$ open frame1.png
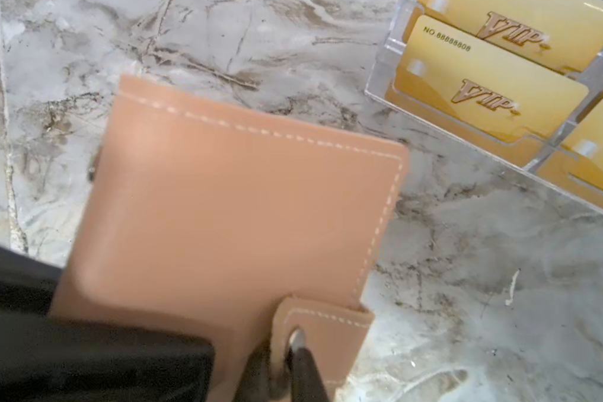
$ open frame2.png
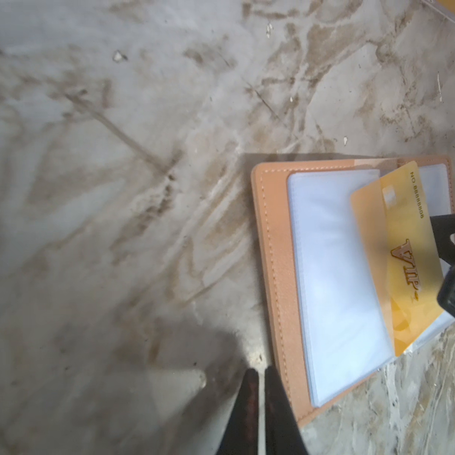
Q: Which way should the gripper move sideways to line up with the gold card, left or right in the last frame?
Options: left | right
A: right
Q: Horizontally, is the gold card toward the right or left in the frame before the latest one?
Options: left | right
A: right
